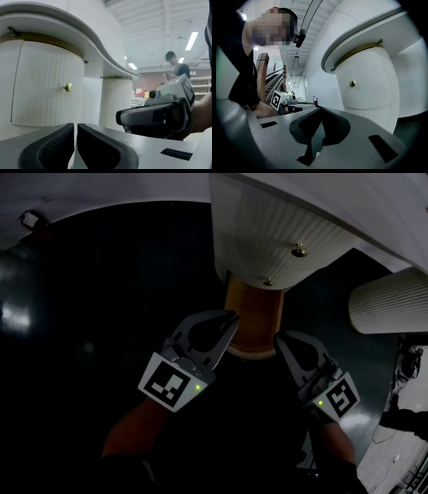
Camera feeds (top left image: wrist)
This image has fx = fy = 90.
- what depth is point (130, 64) at
I need it in meters. Just the number.
= 5.455
- From where this photo was taken, how far away is point (89, 94) (meters)? Just the number.
= 1.196
- What's the camera's distance to point (145, 5) (meters)? Just the number.
= 1.964
